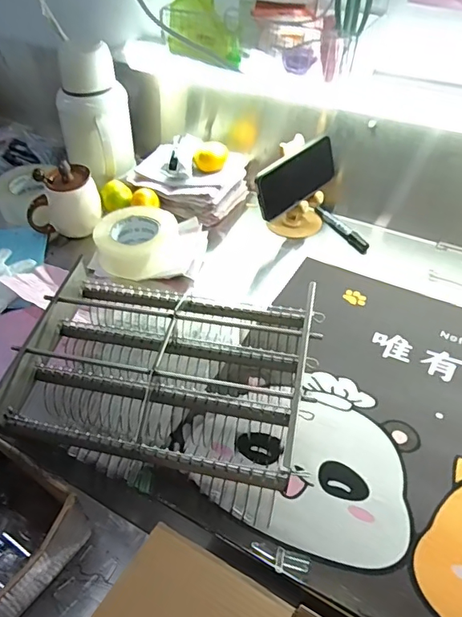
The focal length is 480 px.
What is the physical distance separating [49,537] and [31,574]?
4.5 centimetres

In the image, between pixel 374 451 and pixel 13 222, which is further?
pixel 13 222

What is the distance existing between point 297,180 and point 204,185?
0.167 meters

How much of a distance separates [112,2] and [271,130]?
1.273 feet

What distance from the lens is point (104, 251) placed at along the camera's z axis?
0.774 m

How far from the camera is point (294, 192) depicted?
829 millimetres

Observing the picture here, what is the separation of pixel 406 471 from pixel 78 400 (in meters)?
0.383

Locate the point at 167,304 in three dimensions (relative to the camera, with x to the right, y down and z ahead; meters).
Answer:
(-0.088, -0.003, 0.640)

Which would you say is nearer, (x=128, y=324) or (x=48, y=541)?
(x=48, y=541)

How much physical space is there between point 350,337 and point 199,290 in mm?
259

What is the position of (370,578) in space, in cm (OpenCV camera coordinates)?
(13.5, 26.1, 44.6)

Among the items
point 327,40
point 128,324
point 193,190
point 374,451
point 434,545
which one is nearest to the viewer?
point 434,545

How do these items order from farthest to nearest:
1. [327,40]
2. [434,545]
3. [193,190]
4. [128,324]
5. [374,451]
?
[193,190] → [327,40] → [128,324] → [374,451] → [434,545]

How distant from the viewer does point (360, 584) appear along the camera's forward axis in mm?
439

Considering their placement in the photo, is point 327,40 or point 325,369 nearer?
point 325,369

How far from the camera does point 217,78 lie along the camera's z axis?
3.715 feet

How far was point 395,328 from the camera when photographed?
0.703 metres

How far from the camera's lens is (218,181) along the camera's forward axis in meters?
0.896

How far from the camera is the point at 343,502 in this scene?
0.505m

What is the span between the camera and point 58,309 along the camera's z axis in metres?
0.583

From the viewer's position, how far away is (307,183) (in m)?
0.843

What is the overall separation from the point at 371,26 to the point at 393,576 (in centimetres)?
71.0

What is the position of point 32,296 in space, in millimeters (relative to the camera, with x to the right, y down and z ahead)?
(-292, -15, 681)
